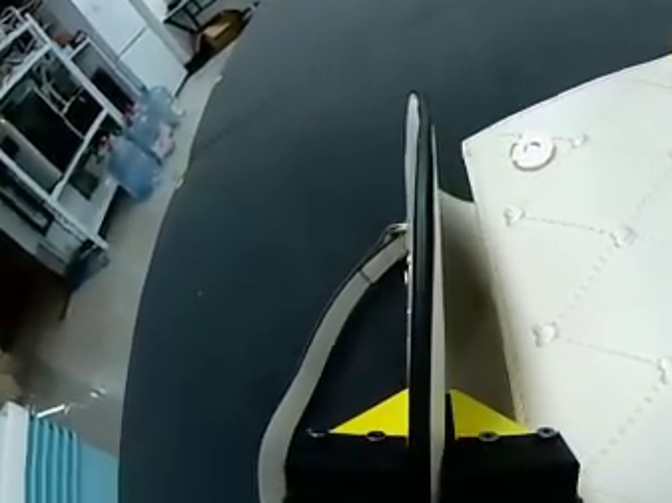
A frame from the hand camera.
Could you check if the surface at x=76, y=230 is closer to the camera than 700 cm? yes
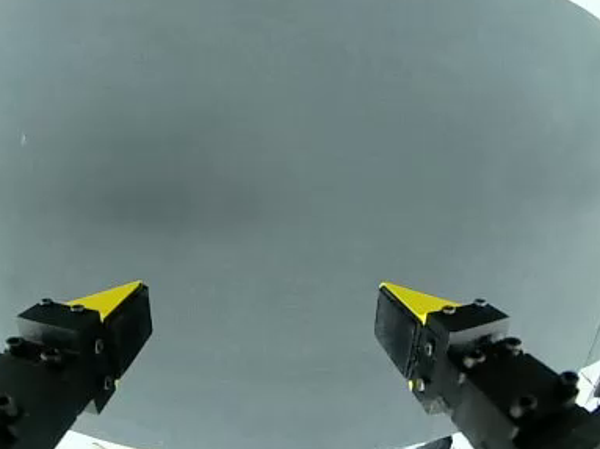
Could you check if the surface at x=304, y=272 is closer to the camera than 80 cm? yes
